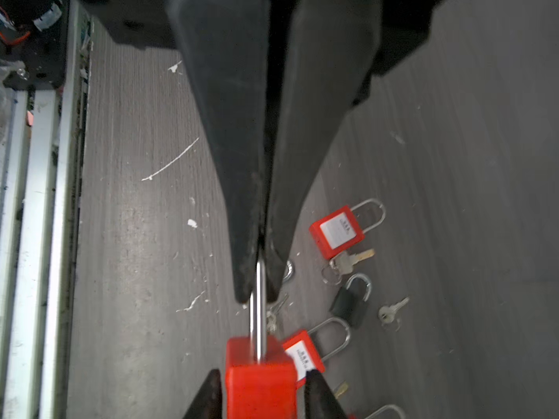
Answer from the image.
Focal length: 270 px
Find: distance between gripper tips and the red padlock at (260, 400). about 16 mm
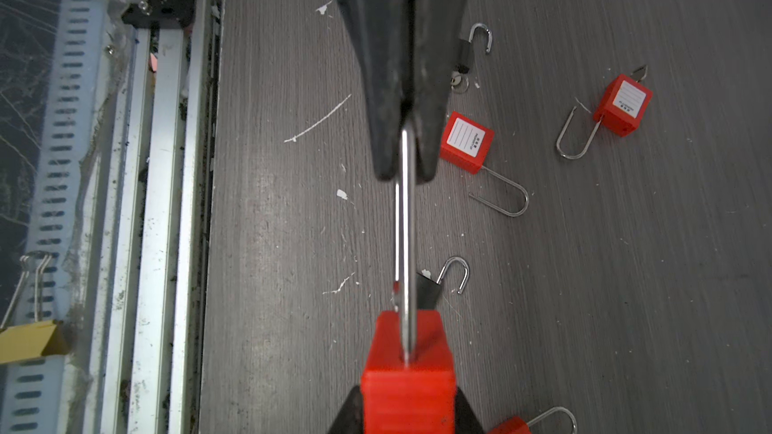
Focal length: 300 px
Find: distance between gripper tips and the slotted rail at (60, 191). about 347 mm
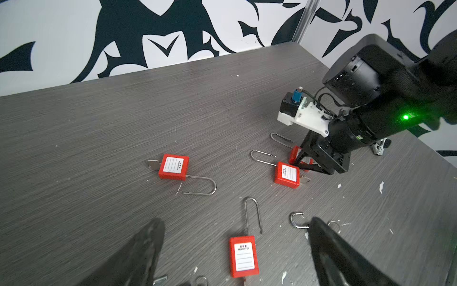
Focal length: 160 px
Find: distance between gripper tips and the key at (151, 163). about 248 mm
